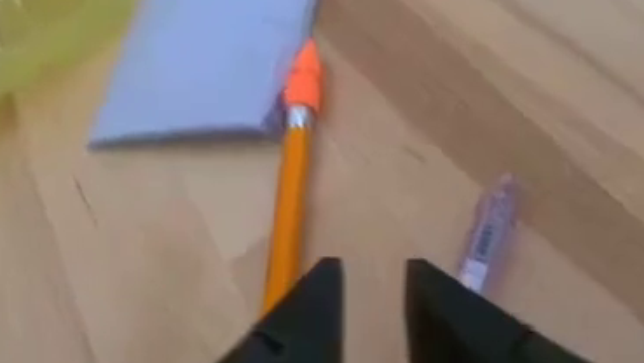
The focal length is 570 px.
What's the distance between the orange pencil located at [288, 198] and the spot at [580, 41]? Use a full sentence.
The spot at [580, 41] lies at a distance from the orange pencil located at [288, 198] of about 9.8 centimetres.

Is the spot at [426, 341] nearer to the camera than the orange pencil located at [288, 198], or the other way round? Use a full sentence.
Measured from the camera, the closer of the orange pencil located at [288, 198] and the spot at [426, 341] is the spot at [426, 341].

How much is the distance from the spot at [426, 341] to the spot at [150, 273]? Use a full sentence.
Going straight from the spot at [426, 341] to the spot at [150, 273] covers 11.1 centimetres.

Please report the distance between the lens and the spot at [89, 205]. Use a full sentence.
The estimated depth of the spot at [89, 205] from the camera is 19.3 centimetres.

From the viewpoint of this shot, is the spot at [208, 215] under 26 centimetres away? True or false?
True.

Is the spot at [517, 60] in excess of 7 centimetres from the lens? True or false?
True.

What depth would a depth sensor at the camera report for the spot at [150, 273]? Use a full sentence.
The z-distance from the camera to the spot at [150, 273] is 17.5 centimetres.

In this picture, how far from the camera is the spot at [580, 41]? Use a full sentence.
The range from the camera to the spot at [580, 41] is 16.8 centimetres.

